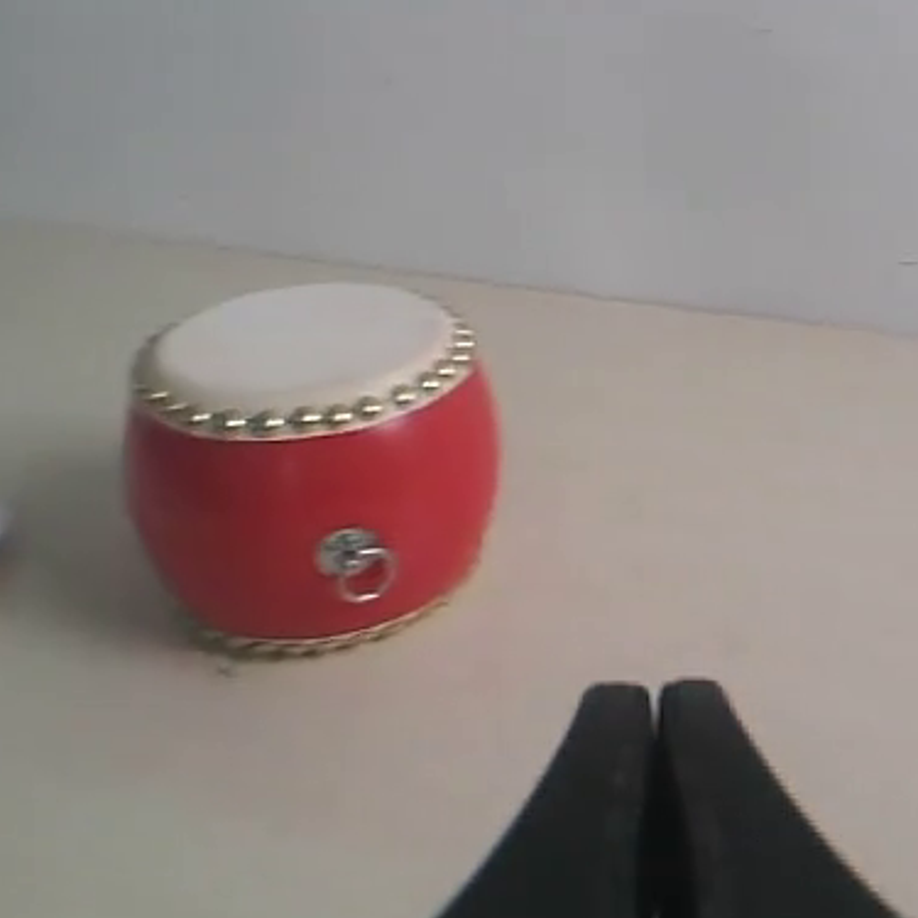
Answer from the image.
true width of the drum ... 127 millimetres
